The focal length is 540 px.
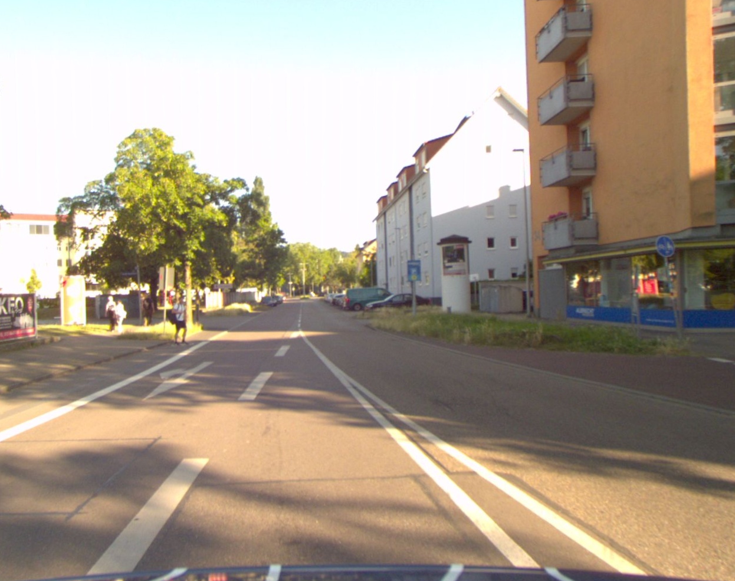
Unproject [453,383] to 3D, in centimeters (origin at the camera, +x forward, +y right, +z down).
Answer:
(1050, 149, 174)

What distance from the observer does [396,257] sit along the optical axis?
67917 mm

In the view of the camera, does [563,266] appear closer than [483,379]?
No

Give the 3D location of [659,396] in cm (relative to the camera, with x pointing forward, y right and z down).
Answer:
(949, 448, 169)

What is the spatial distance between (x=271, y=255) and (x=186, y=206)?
3799 cm

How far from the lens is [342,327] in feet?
86.6

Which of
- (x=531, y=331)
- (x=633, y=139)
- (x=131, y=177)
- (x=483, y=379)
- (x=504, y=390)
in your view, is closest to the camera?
(x=504, y=390)

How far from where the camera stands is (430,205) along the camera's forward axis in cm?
4920

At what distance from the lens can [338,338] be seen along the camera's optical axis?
1982 cm

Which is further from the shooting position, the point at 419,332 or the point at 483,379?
the point at 419,332

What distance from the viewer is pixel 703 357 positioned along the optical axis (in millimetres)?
13578

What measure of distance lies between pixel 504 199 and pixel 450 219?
493cm

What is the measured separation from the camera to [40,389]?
9877mm

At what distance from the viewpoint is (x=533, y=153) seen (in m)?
28.9

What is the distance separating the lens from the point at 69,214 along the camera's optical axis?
3741 centimetres

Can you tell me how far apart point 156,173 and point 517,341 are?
17.1 meters

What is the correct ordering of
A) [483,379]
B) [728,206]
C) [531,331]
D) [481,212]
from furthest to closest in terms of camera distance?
[481,212] → [728,206] → [531,331] → [483,379]

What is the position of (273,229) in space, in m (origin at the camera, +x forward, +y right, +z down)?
(62.59, -11.69, -7.14)

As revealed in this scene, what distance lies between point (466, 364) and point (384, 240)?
65021mm

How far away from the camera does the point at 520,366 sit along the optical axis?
41.5ft

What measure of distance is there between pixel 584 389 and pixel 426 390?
9.04 ft

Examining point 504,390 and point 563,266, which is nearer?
point 504,390

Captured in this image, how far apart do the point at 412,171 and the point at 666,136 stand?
139 feet
